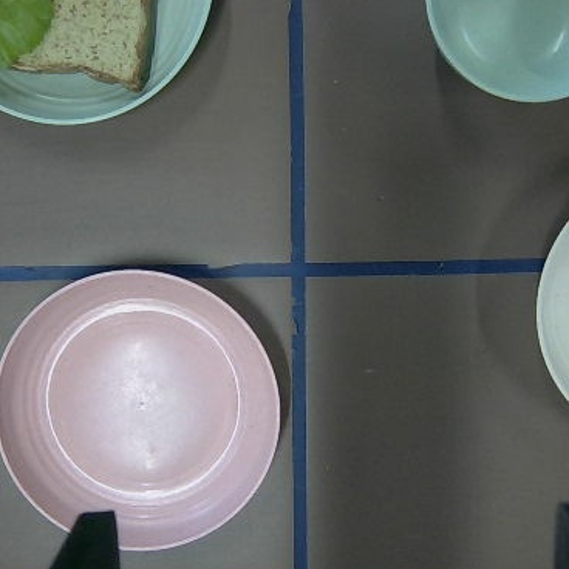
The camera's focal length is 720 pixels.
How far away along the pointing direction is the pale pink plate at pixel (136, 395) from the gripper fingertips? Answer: 35.8 cm.
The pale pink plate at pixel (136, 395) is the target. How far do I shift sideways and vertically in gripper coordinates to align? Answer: 11.5 cm left; 7.5 cm down.
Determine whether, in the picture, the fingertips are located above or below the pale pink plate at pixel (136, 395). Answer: Below.
